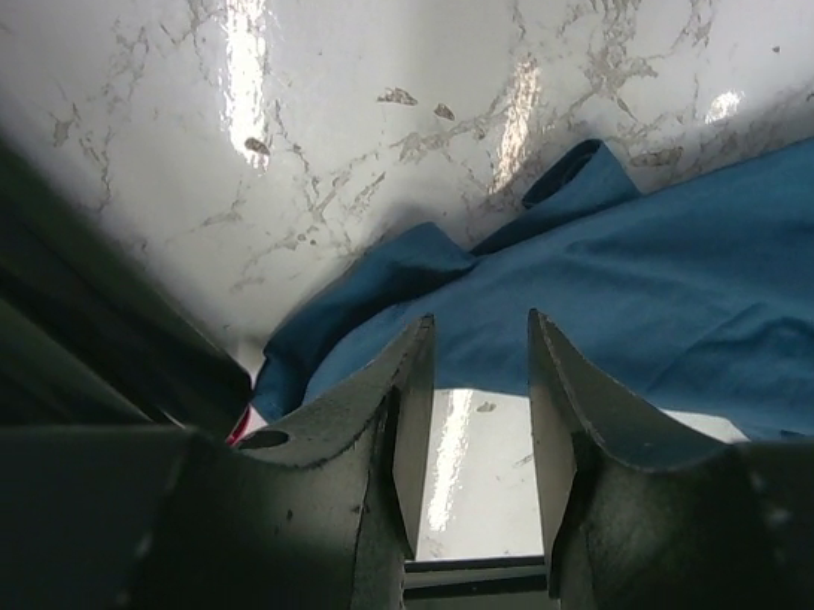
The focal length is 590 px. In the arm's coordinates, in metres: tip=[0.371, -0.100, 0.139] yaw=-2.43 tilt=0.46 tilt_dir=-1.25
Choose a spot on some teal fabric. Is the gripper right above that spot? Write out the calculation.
Teal fabric: pixel (770, 293)
Spot straight below the gripper: (428, 172)
Offset right in the picture ≈ 0.160 m
Offset up in the picture ≈ -0.059 m
Picture right, in the arm's axes = (cos(yaw), sin(yaw)) = (cos(-2.43), sin(-2.43)) = (-0.757, -0.653)
Picture up, in the arm's axes = (-sin(yaw), cos(yaw)) = (0.653, -0.757)
Move = offset right × picture right + offset up × picture up = 0.160 × (-0.757, -0.653) + (-0.059) × (0.653, -0.757) = (-0.160, -0.060) m
New position = tip + move = (0.371, -0.100) + (-0.160, -0.060) = (0.211, -0.160) m
Distance to move = √((-0.160)² + (-0.060)²) = 0.171 m
Lined up (within 0.02 m)? 0.171 ≥ 0.02, so no
